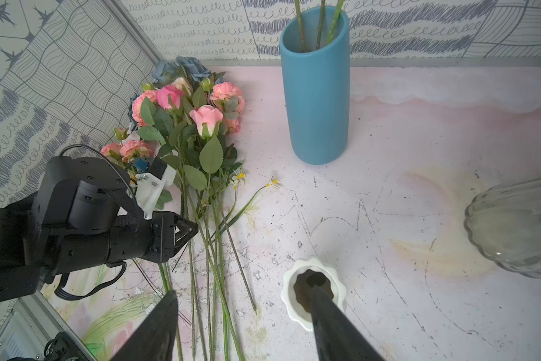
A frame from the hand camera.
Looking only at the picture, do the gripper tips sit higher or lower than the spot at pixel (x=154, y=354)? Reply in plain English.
In the picture, the gripper tips appear higher than the spot at pixel (x=154, y=354).

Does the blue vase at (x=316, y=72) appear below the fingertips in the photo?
No.

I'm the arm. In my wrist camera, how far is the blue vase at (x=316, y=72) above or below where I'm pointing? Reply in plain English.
Viewed through the wrist-mounted camera, the blue vase at (x=316, y=72) is displaced vertically from the gripper's boresight by 8.6 cm up.

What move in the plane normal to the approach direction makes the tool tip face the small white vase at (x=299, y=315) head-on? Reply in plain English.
In its own frame, the gripper should go toward the small white vase at (x=299, y=315) by 4.6 cm right and 7.8 cm down.

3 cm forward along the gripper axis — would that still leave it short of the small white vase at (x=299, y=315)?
Yes

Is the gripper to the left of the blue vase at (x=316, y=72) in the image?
Yes

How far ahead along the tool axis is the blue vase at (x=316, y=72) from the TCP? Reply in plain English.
In the pointing direction, the distance still to close between the jaws and the blue vase at (x=316, y=72) is 18.8 cm.

